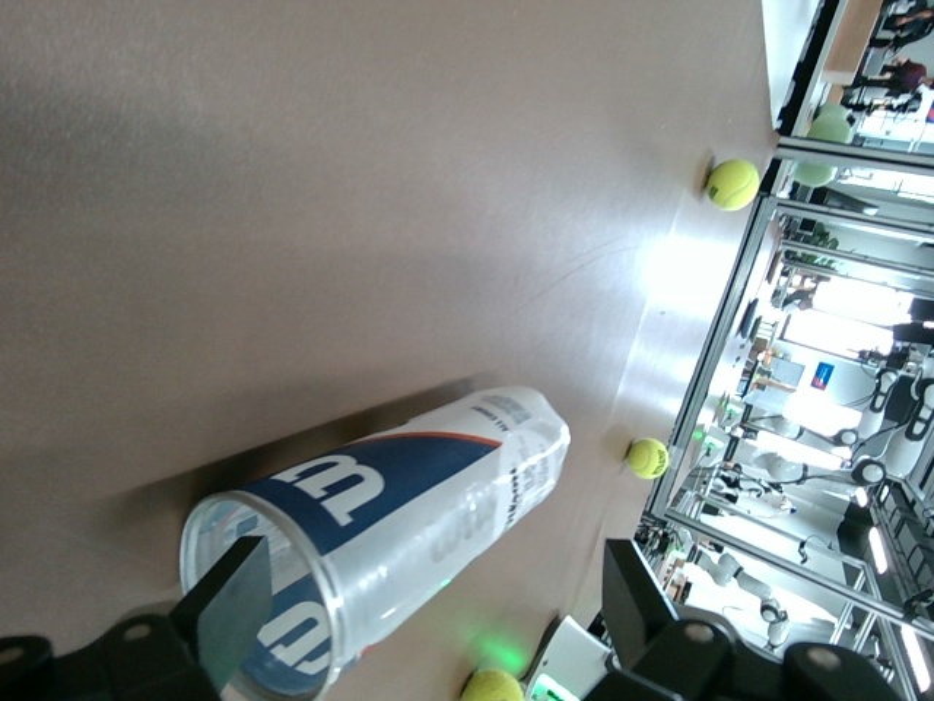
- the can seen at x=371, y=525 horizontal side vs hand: Left
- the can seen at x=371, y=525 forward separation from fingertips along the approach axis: 3.4 cm
